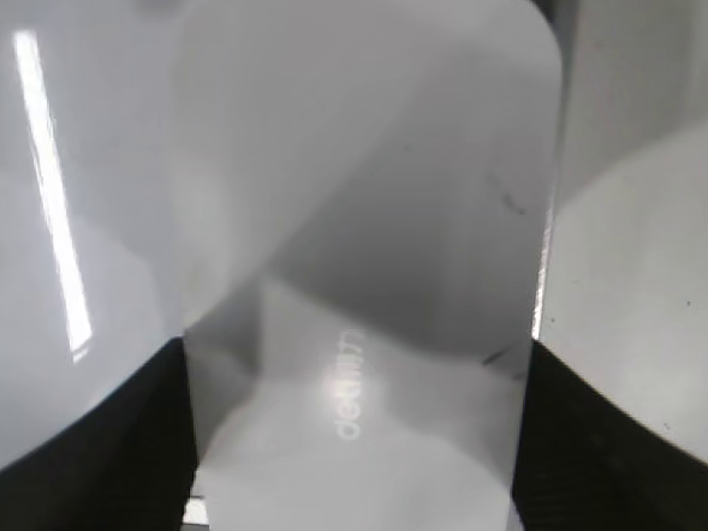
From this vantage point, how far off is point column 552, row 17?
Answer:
Around 12.5 centimetres.
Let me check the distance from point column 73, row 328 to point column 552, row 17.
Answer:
Around 14.5 centimetres.
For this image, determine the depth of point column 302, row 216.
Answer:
Around 9.9 centimetres.
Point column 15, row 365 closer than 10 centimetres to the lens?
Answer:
No.
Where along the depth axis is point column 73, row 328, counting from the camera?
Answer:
Around 16.6 centimetres.
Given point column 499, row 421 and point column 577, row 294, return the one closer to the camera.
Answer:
Point column 499, row 421.
